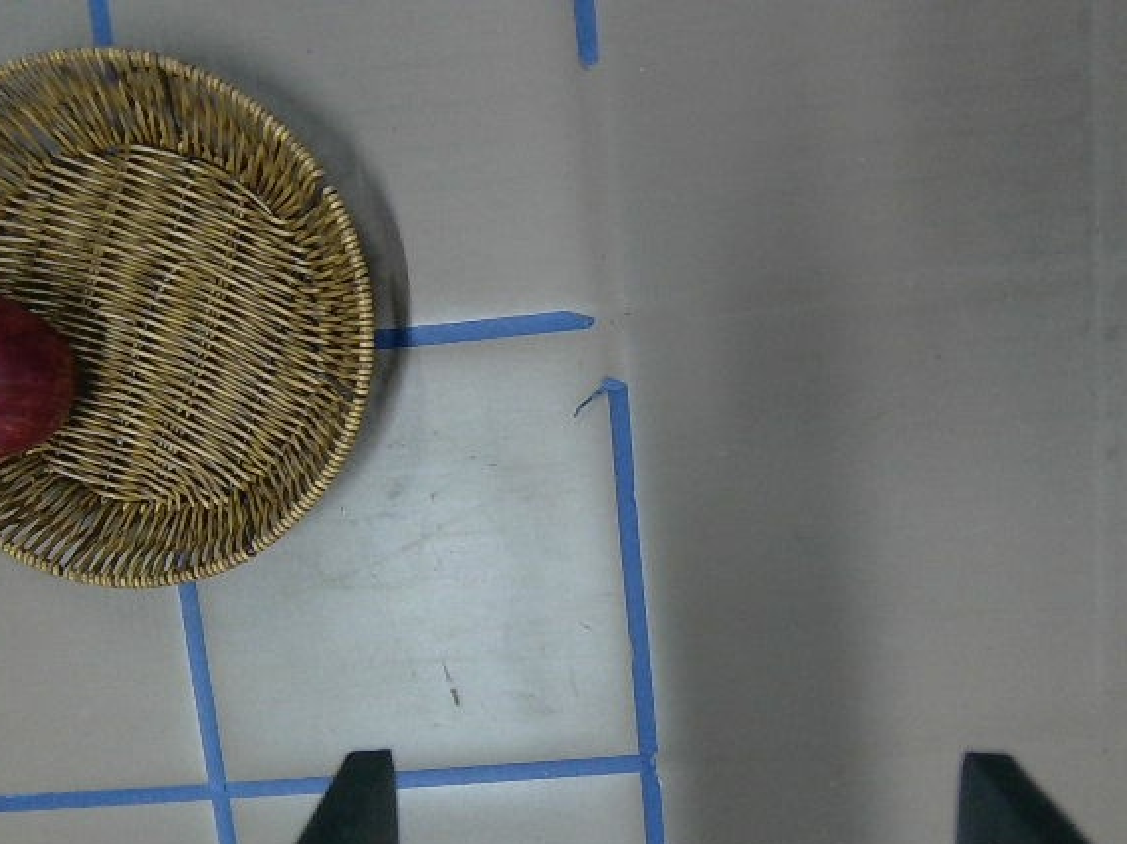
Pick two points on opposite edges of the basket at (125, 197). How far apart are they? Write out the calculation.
Actual span ≈ 24.8 cm
Edge pixels: (158, 56), (158, 585)
Apparent span = 585 - 56 = 529 px
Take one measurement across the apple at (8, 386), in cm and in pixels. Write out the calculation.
Actual span ≈ 7.3 cm
Edge pixels: (8, 300), (8, 454)
Apparent span = 454 - 300 = 154 px
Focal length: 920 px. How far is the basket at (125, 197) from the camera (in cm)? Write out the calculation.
Depth = focal length × actual span / apparent span = 920 × 24.8 / 529 = 43.1 cm
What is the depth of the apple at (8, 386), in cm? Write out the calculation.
Depth = focal length × actual span / apparent span = 920 × 7.3 / 154 = 43.6 cm
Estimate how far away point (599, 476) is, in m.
0.47
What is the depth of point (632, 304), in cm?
45.8
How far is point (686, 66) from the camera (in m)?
0.44
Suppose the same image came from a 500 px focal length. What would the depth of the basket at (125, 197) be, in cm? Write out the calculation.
Depth = focal length × actual span / apparent span = 500 × 24.8 / 529 = 23.4 cm
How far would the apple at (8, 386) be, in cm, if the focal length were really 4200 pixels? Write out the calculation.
Depth = focal length × actual span / apparent span = 4200 × 7.3 / 154 = 199.1 cm
